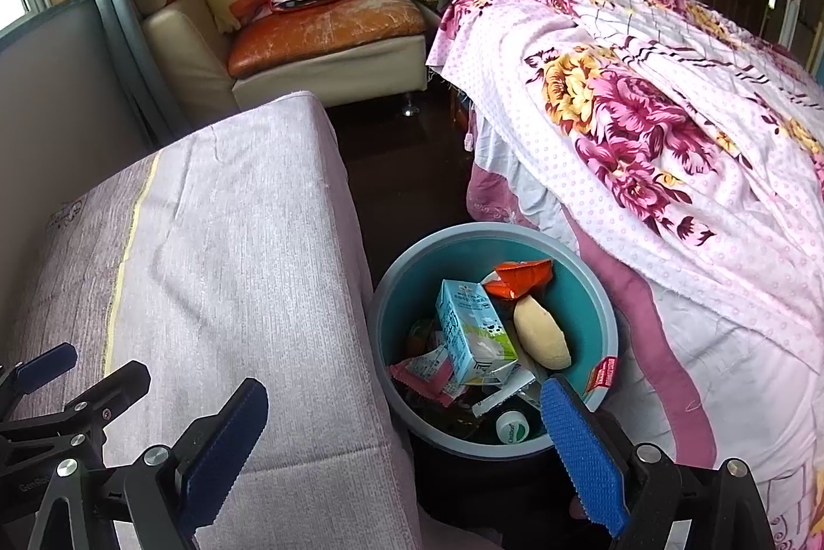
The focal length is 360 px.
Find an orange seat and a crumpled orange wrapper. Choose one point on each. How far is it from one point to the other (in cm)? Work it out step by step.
Orange seat: at (329, 31), depth: about 89.5 cm
Crumpled orange wrapper: at (519, 278), depth: about 36.3 cm
Difference in the image plane: about 85.1 cm
Depth difference = 89.5 - 36.3 = 53.2 cm
Distance = sqrt(difference in the image plane^2 + depth difference^2) = sqrt(85.1^2 + 53.2^2) = 100.4 cm
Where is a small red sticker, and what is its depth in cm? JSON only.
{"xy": [602, 372], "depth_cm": 27.4}
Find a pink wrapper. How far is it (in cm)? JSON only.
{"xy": [428, 369], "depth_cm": 33.9}
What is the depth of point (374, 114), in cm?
127.6
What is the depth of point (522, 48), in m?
0.402
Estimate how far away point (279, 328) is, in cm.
26.9
